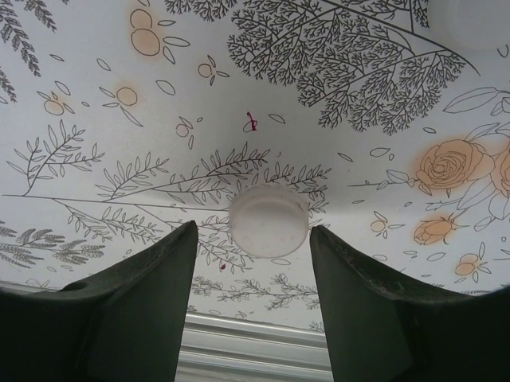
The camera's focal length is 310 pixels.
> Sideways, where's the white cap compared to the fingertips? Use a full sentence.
The off-center distance of the white cap from the gripper centerline is 0.8cm to the right.
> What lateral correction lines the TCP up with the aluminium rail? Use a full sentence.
Measured sideways from the fingers, the position of the aluminium rail is 0.1cm to the right.
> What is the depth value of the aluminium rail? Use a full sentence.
From the viewpoint of this photo, the aluminium rail is 22.5cm away.
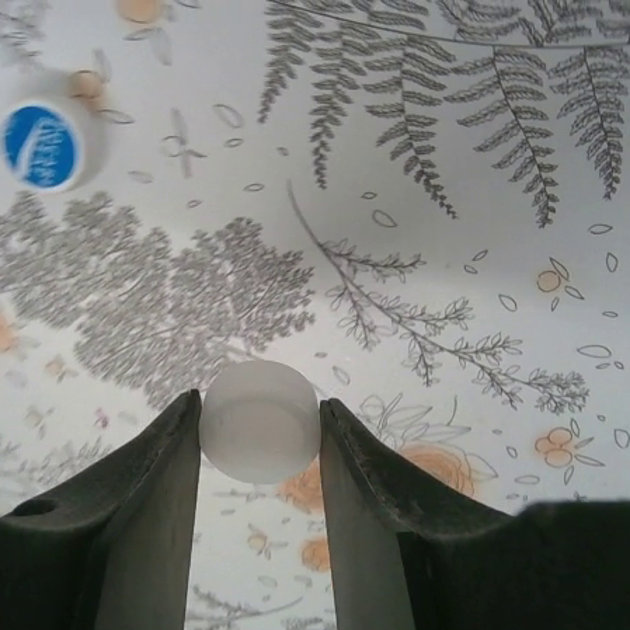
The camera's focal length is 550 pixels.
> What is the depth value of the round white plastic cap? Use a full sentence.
From the viewpoint of this photo, the round white plastic cap is 14.0cm away.
